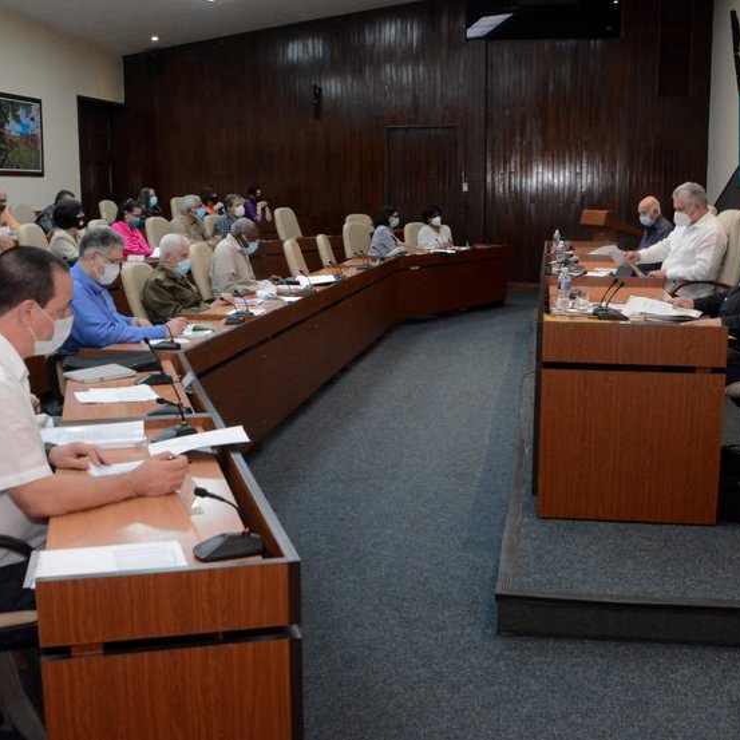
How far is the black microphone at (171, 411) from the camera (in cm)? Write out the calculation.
Edges: (156, 400), (196, 432)
Actual size parallel to the image plane ≈ 13.2 cm
Size in the image = √((196 - 156)² + (432 - 400)²) = 51 px
Focal length ≈ 980 px
Distance = focal length · actual size / size in the image = 980 · 13.2 / 51 = 253.6 cm
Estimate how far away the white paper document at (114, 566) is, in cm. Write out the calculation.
Edges: (26, 571), (183, 549)
Actual size parallel to the image plane ≈ 28.2 cm
Size in the image = √((183 - 26)² + (571 - 549)²) = 159 px
Distance = focal length · actual size / size in the image = 980 · 28.2 / 159 = 173.8 cm
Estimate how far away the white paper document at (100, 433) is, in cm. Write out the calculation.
Edges: (42, 440), (145, 431)
Actual size parallel to the image plane ≈ 26.9 cm
Size in the image = √((145 - 42)² + (440 - 431)²) = 103 px
Distance = focal length · actual size / size in the image = 980 · 26.9 / 103 = 255.9 cm
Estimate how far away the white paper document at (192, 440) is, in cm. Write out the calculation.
Edges: (148, 450), (247, 433)
Actual size parallel to the image plane ≈ 24.5 cm
Size in the image = √((247 - 148)² + (450 - 433)²) = 100 px
Distance = focal length · actual size / size in the image = 980 · 24.5 / 100 = 240.1 cm
